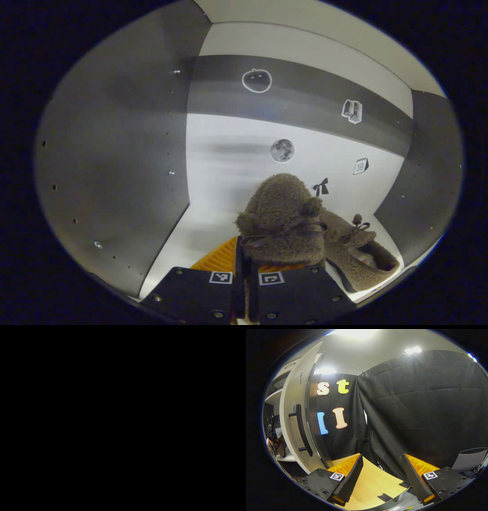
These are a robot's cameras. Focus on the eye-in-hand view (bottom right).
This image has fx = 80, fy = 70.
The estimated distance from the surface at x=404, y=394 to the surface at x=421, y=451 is 61.9 cm.
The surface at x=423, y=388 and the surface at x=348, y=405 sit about 103.4 cm from each other.
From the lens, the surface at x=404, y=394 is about 62.4 cm away.
